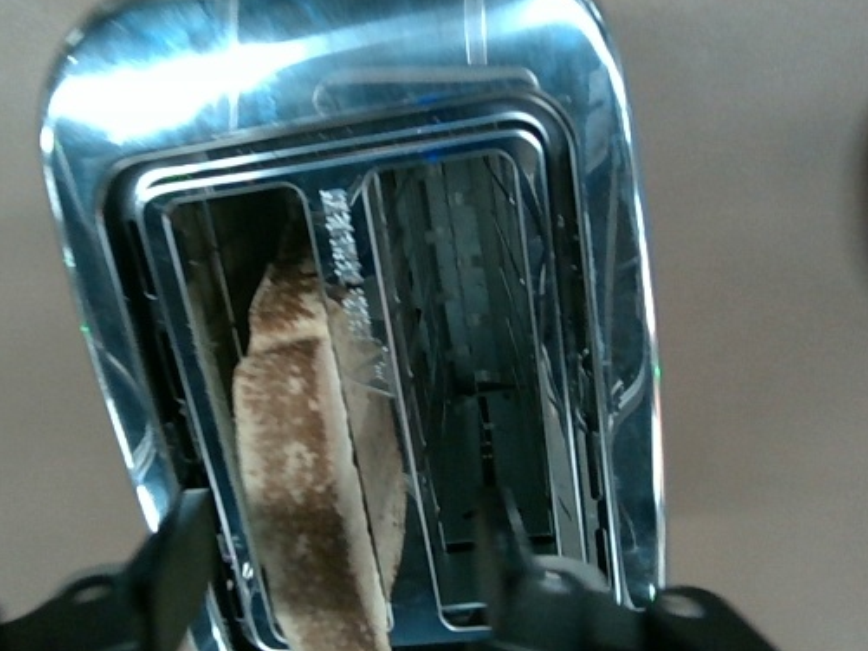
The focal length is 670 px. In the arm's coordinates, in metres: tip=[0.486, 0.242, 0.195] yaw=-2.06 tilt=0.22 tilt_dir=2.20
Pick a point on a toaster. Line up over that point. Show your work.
Toaster: pixel (402, 85)
Going straight down, the gripper lands at: (344, 519)
Error right in the picture ≈ 0.014 m
Error up in the picture ≈ 0.101 m
Picture right, in the arm's axes = (cos(yaw), sin(yaw)) = (cos(-2.06), sin(-2.06)) = (-0.470, -0.883)
Picture up, in the arm's axes = (-sin(yaw), cos(yaw)) = (0.883, -0.470)
Move = error right × picture right + error up × picture up = 0.014 × (-0.470, -0.883) + 0.101 × (0.883, -0.470) = (0.083, -0.060) m
Goal = tip + move = (0.486, 0.242) + (0.083, -0.060) = (0.569, 0.182) m
Distance to move = √(0.083² + (-0.060)²) = 0.102 m
Lined up before moving (within 0.02 m)? 0.102 ≥ 0.02, so no
